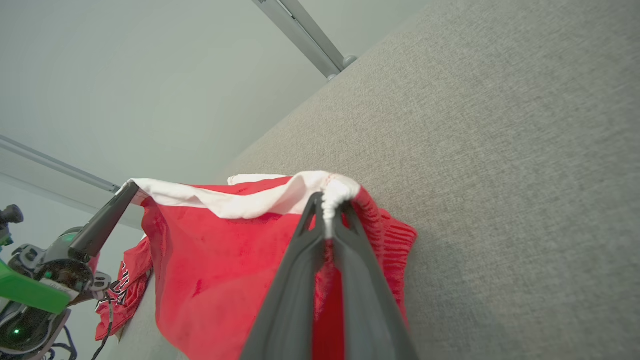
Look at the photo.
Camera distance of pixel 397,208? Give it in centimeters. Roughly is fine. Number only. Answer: 16
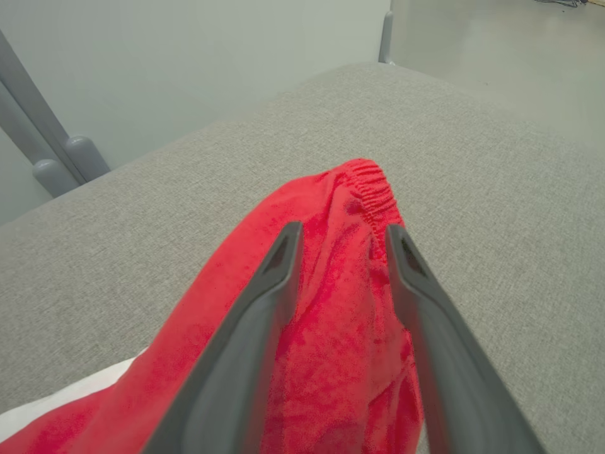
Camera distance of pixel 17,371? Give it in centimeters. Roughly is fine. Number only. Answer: 17
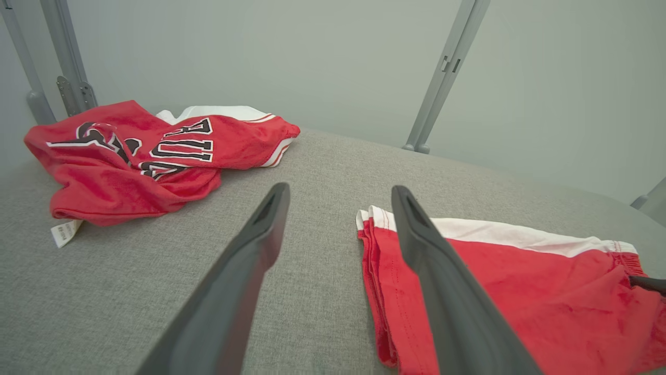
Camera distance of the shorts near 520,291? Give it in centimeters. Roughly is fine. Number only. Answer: 21
